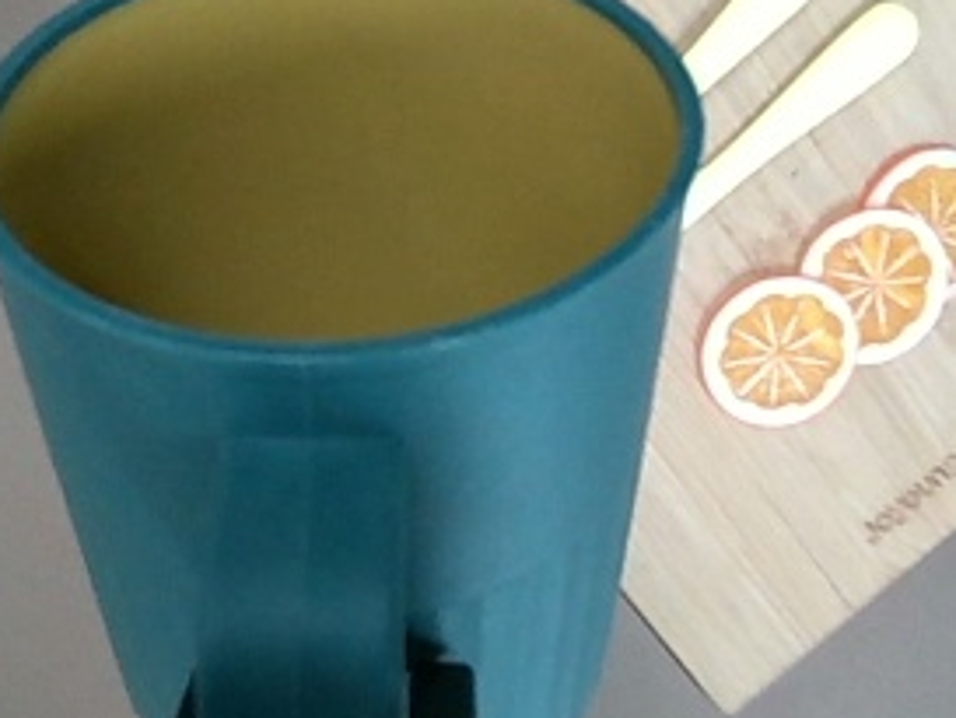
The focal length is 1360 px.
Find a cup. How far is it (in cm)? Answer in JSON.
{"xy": [327, 204], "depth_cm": 17.8}
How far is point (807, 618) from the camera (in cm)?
52.4
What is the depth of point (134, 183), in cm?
16.6
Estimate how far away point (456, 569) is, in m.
0.137
